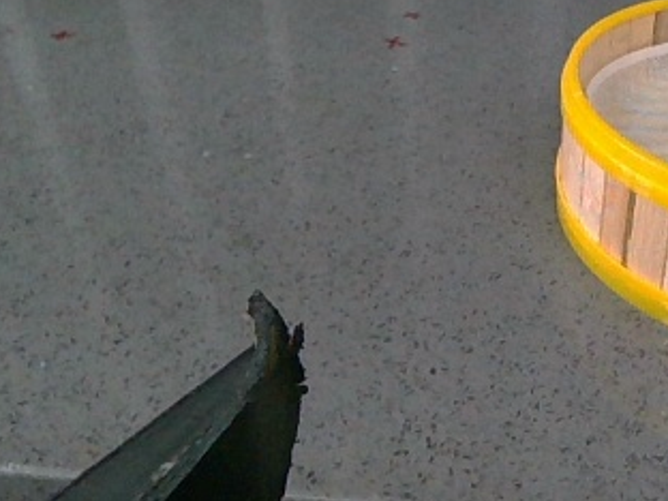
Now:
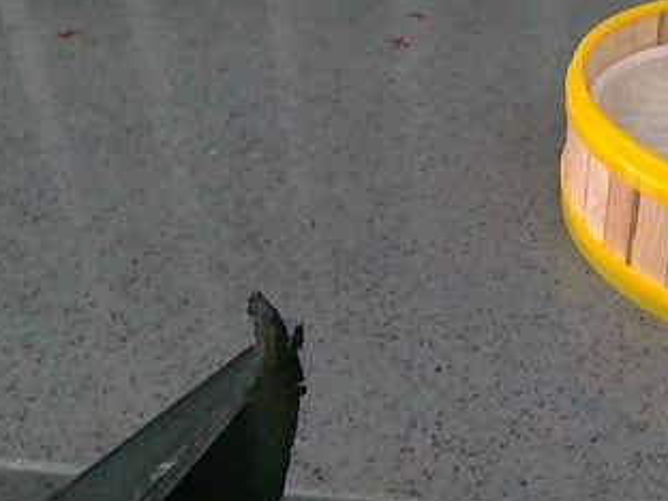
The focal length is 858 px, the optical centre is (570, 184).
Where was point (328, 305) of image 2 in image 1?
[322, 307]
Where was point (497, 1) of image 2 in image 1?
[493, 0]
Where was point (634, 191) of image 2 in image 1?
[630, 192]
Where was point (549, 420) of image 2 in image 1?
[544, 422]
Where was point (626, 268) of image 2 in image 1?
[621, 269]
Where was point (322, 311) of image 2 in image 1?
[316, 313]
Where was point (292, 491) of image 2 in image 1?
[287, 494]
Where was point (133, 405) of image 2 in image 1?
[126, 409]
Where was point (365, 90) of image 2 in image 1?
[360, 91]
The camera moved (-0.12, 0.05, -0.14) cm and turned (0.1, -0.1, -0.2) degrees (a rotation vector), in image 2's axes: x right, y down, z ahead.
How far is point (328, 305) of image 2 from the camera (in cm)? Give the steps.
In image 1: (322, 307)
Lens distortion: small
With the camera's turn undone = (322, 307) rotated by (-0.1, 0.1, 0.2) degrees = (323, 308)
Disparity in x = 323 - 328 = -5 px, too small to triangulate
Depth by eye ≈ 33.3 cm
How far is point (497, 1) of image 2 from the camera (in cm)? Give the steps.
In image 1: (493, 0)
Lens distortion: small
With the camera's turn undone = (493, 0) rotated by (-0.1, 0.1, 0.2) degrees = (495, 1)
Disparity in x = 495 - 497 = -2 px, too small to triangulate
Depth by eye ≈ 62.7 cm
